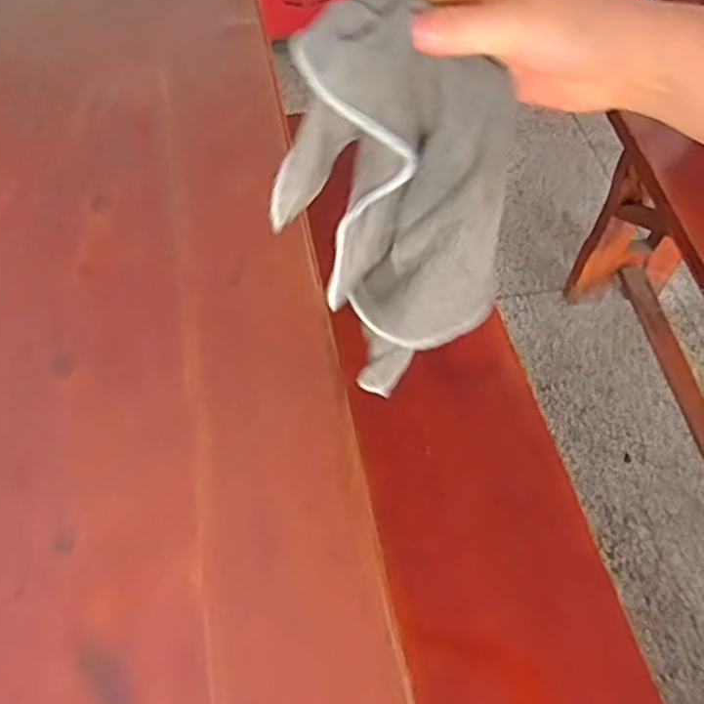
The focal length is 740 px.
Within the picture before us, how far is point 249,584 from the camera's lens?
17.65 inches

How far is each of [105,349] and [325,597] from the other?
238 millimetres

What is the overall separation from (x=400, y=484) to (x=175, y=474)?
36.4 centimetres

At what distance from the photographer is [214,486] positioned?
1.576 feet

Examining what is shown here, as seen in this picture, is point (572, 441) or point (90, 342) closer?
point (90, 342)

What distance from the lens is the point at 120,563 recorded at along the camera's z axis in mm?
457

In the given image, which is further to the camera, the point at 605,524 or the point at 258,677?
the point at 605,524

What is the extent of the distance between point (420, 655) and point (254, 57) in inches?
23.65

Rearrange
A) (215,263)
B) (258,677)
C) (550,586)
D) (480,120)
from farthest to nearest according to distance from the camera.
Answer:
1. (550,586)
2. (215,263)
3. (258,677)
4. (480,120)

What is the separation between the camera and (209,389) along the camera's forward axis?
0.520 m

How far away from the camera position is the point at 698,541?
4.025 ft

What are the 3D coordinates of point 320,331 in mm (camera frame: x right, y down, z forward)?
(-23, -16, 545)

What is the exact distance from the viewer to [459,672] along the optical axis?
2.300 feet

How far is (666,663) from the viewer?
1.105 m

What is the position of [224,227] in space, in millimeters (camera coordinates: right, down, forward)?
(-104, -101, 598)

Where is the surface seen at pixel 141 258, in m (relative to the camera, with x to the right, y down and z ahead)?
(-0.166, -0.074, 0.585)

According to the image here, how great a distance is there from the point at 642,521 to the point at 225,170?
95.8cm

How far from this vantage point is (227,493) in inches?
18.79

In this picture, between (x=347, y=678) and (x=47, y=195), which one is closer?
(x=347, y=678)

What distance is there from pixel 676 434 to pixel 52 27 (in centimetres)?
120.8

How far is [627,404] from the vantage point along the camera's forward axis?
1.409 m

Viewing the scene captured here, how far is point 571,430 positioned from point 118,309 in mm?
996

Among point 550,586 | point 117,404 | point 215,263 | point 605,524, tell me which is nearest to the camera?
point 117,404
